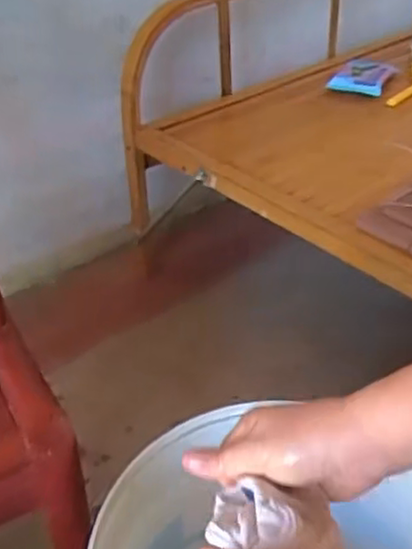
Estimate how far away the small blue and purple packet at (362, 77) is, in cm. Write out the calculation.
Edge pixels: (326, 87), (397, 69)
Real size ≈ 13.4 cm
Size in pixels = √((397 - 326)² + (87 - 69)²) = 73 px
Focal length ≈ 690 px
Depth = focal length × real size / size in pixels = 690 × 13.4 / 73 = 126.7 cm
